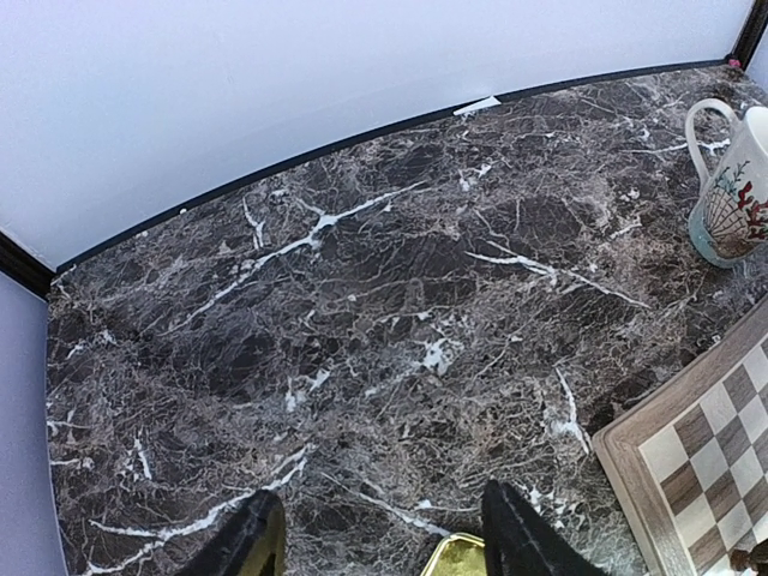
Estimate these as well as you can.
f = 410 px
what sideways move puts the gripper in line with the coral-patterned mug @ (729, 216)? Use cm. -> right: 30.1 centimeters
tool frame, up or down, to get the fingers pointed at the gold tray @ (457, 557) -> down
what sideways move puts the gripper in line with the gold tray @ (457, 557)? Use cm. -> right: 5.5 centimeters
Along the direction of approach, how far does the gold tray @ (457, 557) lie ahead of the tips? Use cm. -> 8.2 centimeters
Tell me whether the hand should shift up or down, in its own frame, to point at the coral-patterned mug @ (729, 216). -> up
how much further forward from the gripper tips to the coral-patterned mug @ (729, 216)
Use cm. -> 20.0 centimeters
